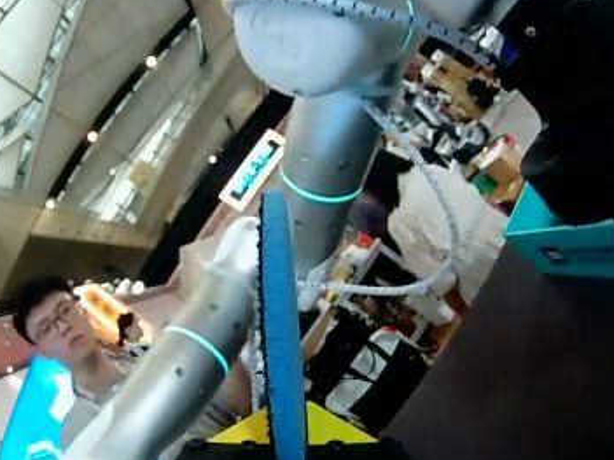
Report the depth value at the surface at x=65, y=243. ~527cm
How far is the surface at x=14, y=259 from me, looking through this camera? ~426cm
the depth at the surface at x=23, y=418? ~104cm
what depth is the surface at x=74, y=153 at ~484cm
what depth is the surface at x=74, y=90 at ~422cm
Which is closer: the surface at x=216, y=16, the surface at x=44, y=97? the surface at x=44, y=97
